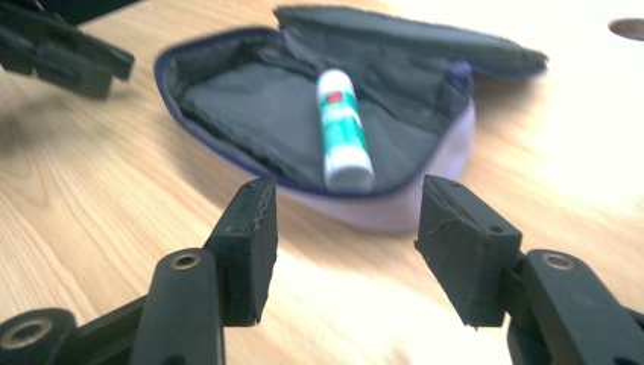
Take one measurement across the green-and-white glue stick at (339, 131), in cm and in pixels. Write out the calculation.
Actual size ≈ 2.5 cm
Edge pixels: (319, 133), (361, 129)
Size in pixels = √((361 - 319)² + (133 - 129)²) = 42 px
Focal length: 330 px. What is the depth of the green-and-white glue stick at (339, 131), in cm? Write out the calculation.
Distance = focal length · actual size / size in pixels = 330 · 2.5 / 42 = 19.6 cm
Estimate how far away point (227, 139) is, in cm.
22.4
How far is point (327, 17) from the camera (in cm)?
26.9
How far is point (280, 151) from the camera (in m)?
0.210
